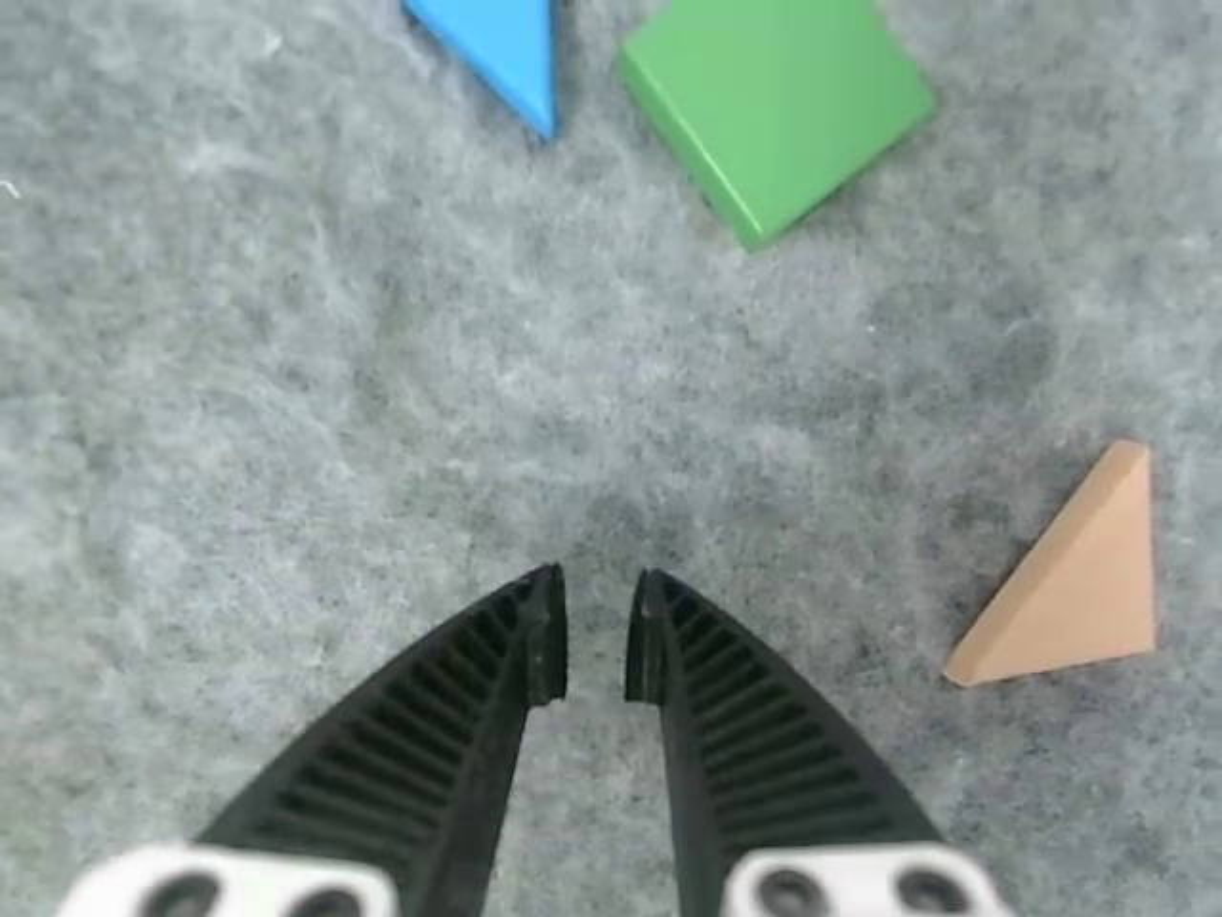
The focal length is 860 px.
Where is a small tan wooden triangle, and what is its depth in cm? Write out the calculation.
Pixel: (1070, 575)
Endpoints: (1031, 550), (1155, 645)
Size in pixels = sqrt((1155 - 1031)^2 + (645 - 550)^2) = 156 px
Actual size: about 2.5 cm
Distance = focal length * actual size / size in pixels = 860 * 2.5 / 156 = 13.8 cm
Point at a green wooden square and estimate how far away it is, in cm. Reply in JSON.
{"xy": [774, 98], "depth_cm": 12.7}
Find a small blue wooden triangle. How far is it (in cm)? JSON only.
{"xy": [493, 39], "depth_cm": 12.3}
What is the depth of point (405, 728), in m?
0.093
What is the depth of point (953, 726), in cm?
14.7
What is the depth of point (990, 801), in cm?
14.8
